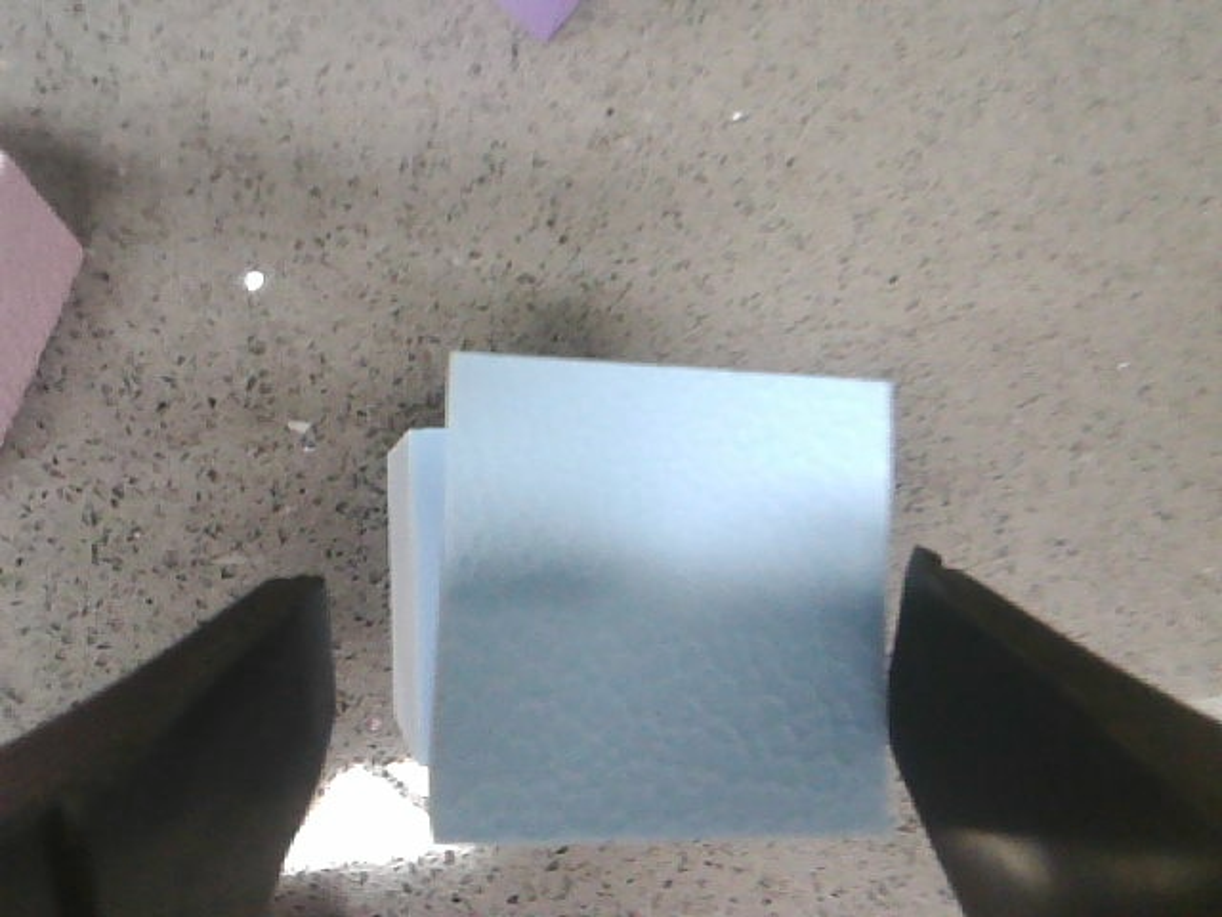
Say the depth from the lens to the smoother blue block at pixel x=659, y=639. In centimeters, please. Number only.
11.9

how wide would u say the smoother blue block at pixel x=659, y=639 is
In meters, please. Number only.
0.059

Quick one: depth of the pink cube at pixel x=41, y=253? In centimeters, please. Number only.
19.0

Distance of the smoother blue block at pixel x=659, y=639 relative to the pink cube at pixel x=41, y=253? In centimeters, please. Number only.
15.3

